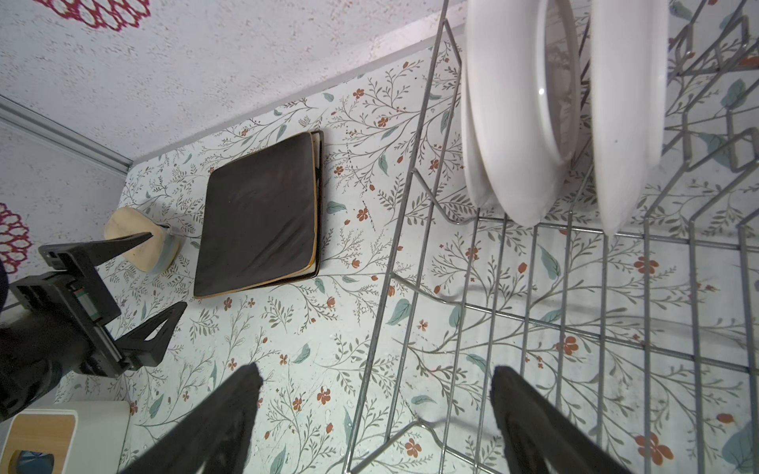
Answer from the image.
Prompt: Is the gripper going to be short of the white plate at (628, 25) even after moving 0.03 metres in the direction it points? Return a boolean.
Response: True

Prompt: Exercise: find the lateral displacement from the fingertips to the white plate at (628, 25). Roughly is fine. Use a full sentence.
Response: I need to move sideways to line up with the white plate at (628, 25), and the move is 0.12 metres to the right.

Prompt: How much should the hand move up or down, in its own frame, to line up with the white plate at (628, 25)? Roughly is fine. Use a full sentence.
Response: In the tool frame, the up-or-down offset from the tool line to the white plate at (628, 25) is 0.11 metres up.

